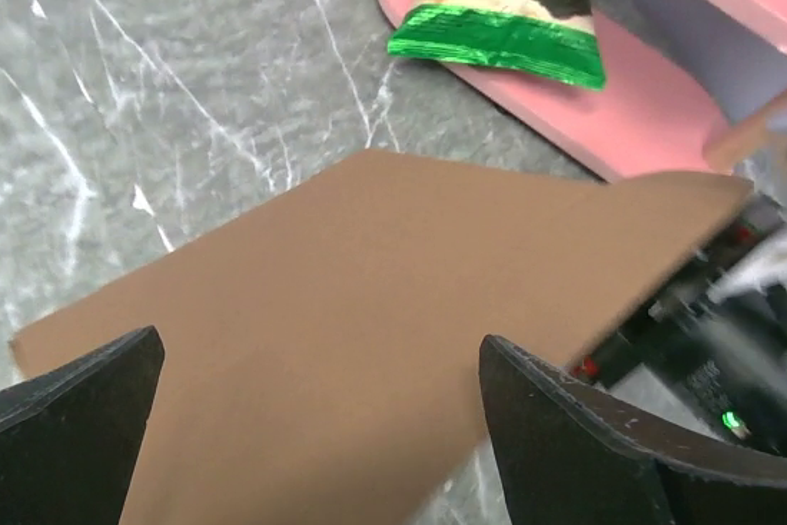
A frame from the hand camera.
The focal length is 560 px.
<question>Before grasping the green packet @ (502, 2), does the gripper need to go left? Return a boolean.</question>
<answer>False</answer>
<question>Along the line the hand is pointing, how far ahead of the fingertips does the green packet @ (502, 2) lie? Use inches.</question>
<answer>14.7 in.</answer>
